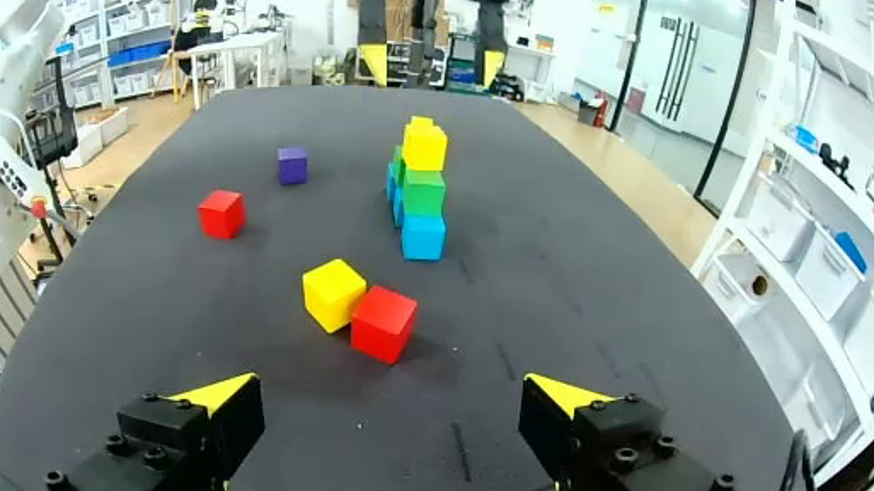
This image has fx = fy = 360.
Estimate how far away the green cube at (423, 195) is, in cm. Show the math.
Physical span ≈ 3.6 cm
Endpoints: (423, 171), (423, 215)
Apparent span = 215 - 171 = 44 px
Distance from the camera = focal length · physical span / apparent span = 360 · 3.6 / 44 = 29.5 cm
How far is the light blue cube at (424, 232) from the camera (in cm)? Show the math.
Physical span ≈ 3.5 cm
Endpoints: (424, 217), (424, 259)
Apparent span = 259 - 217 = 42 px
Distance from the camera = focal length · physical span / apparent span = 360 · 3.5 / 42 = 30.0 cm
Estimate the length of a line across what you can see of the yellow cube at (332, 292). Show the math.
Physical span ≈ 4.1 cm
Endpoints: (309, 313), (355, 272)
Apparent span = √((355 - 309)² + (313 - 272)²) = 62 px
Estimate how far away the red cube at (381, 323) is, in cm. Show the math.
Physical span ≈ 4.1 cm
Endpoints: (367, 353), (397, 294)
Apparent span = √((397 - 367)² + (353 - 294)²) = 66 px
Distance from the camera = focal length · physical span / apparent span = 360 · 4.1 / 66 = 22.4 cm
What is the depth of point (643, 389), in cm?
20.7
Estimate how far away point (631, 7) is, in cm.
304.3
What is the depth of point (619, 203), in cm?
44.4
